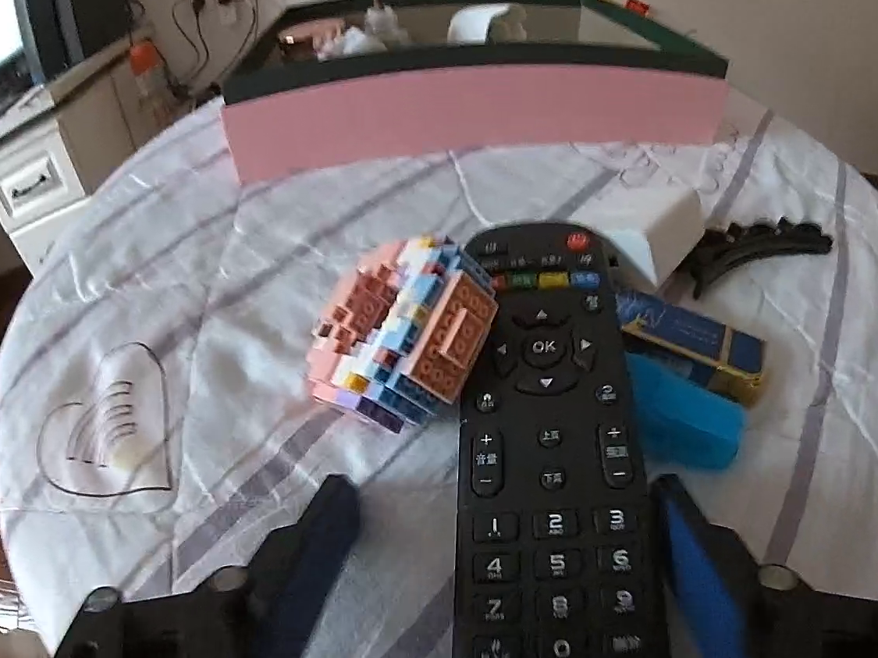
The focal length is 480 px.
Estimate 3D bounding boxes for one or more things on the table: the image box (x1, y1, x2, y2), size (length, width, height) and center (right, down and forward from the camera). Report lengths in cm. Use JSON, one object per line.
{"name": "colorful building block toy", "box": [306, 237, 496, 432], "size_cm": [4.6, 4.1, 3.9], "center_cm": [-1.2, 0.4, 12.3]}

